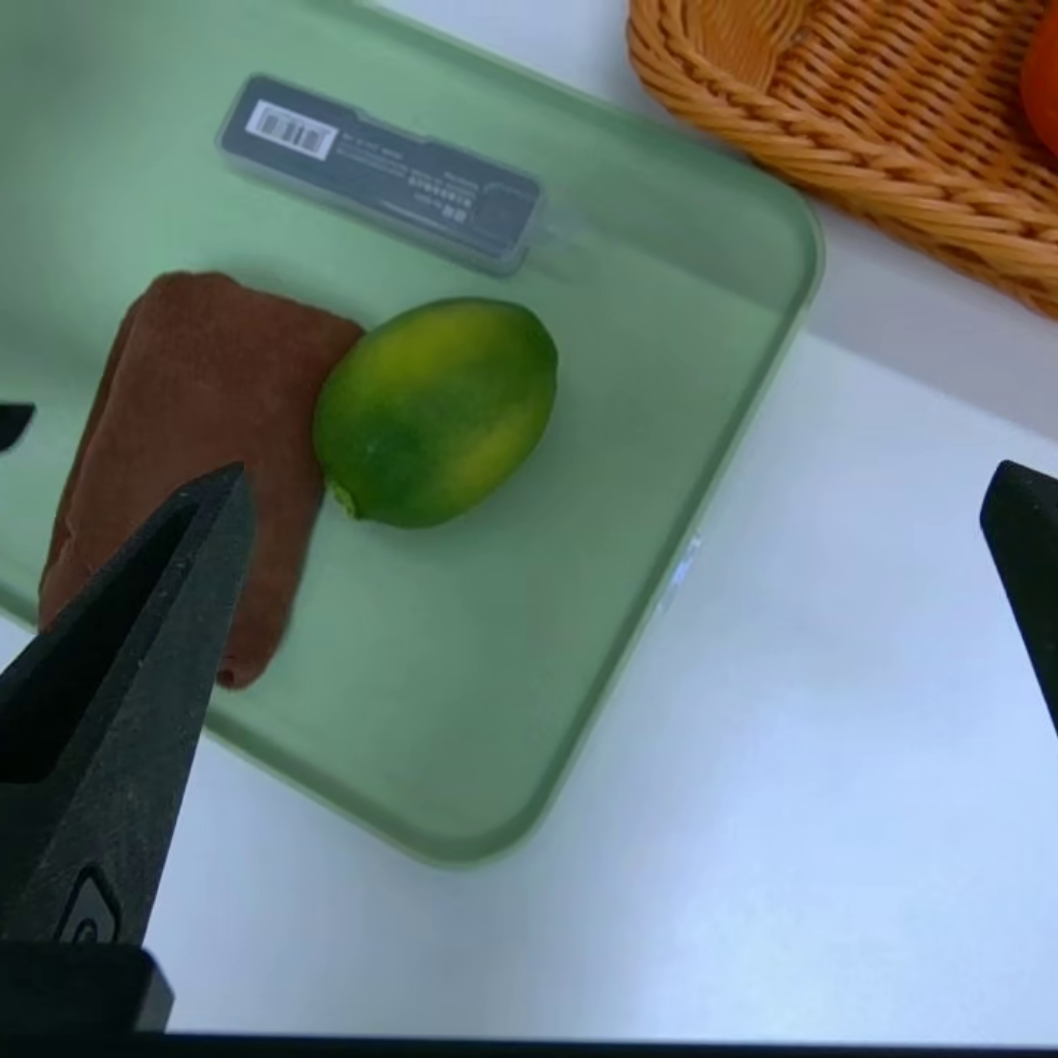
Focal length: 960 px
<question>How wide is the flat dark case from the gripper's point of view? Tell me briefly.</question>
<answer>Around 35 mm, I'd say.</answer>
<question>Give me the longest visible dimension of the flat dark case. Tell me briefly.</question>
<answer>It comes to about 125 mm.</answer>
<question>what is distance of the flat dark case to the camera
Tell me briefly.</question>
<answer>Depth: 352 mm.</answer>
